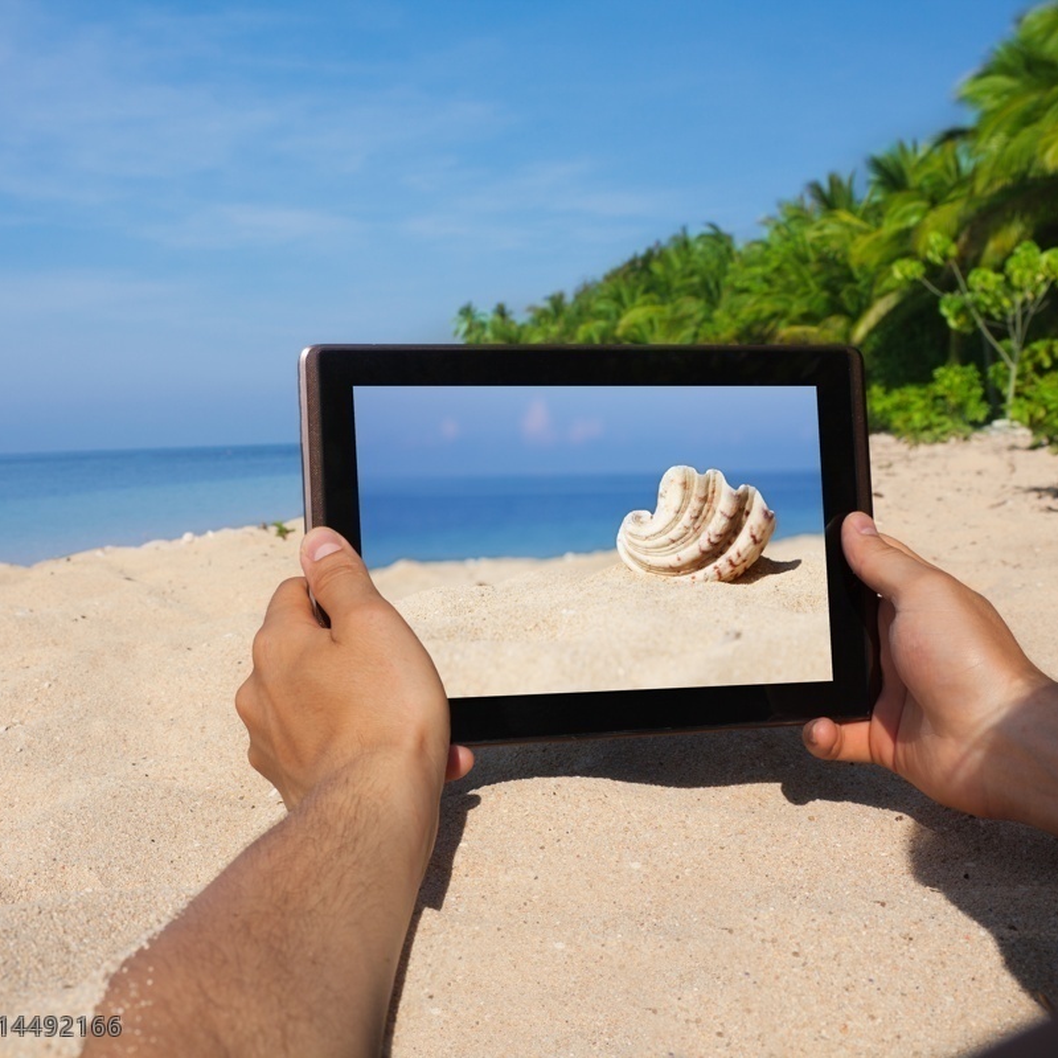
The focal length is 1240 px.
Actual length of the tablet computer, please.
About 26.0 centimetres
